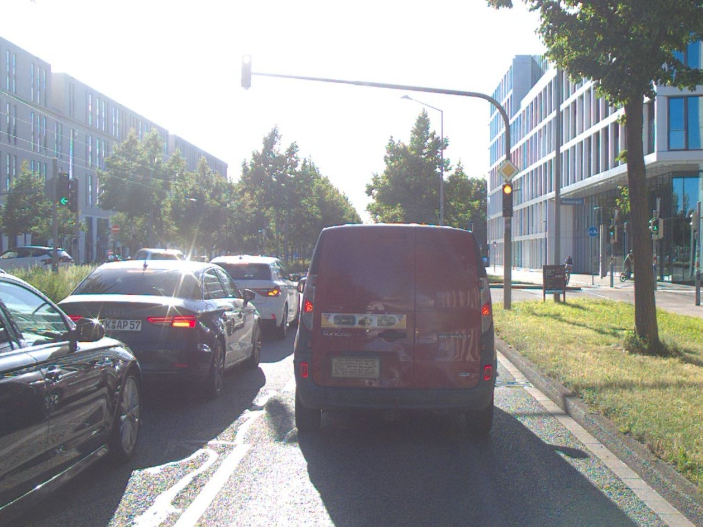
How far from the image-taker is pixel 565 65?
554 inches

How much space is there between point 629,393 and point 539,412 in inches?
38.0

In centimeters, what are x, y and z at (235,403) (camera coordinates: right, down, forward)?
(-120, 139, 949)

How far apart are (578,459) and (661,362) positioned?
18.0ft

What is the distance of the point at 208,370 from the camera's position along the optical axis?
367 inches

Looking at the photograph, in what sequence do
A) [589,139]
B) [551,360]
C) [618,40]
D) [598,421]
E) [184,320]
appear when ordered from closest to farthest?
1. [598,421]
2. [184,320]
3. [551,360]
4. [618,40]
5. [589,139]

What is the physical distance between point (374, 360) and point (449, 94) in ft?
55.5

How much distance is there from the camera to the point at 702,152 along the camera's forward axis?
157 ft

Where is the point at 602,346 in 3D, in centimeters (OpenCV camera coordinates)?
(390, 124, 1378)

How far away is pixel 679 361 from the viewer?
1201 centimetres

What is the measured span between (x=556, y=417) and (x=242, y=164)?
208 feet

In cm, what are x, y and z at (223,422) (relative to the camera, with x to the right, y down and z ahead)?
(-117, 138, 836)

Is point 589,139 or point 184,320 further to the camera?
point 589,139

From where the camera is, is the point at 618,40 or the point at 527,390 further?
the point at 618,40

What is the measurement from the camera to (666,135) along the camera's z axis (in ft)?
159

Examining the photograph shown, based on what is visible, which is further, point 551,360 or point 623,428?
point 551,360

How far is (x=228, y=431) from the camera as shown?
26.2 feet

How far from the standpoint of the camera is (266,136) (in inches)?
2761

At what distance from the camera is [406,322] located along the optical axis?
24.3ft

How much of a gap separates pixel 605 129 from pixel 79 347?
59.8 m

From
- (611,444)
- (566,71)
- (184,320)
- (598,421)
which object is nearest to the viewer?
(611,444)

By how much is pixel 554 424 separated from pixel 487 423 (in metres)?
1.06

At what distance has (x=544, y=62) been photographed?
50.3 feet
